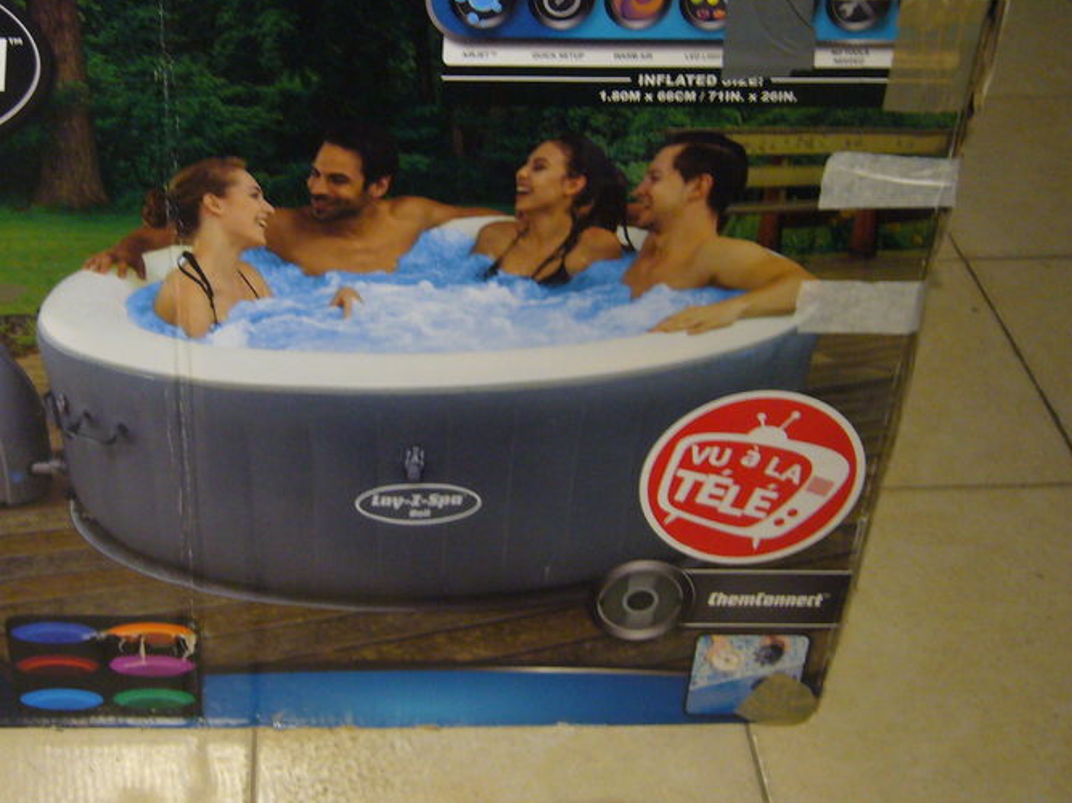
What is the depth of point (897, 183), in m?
0.867
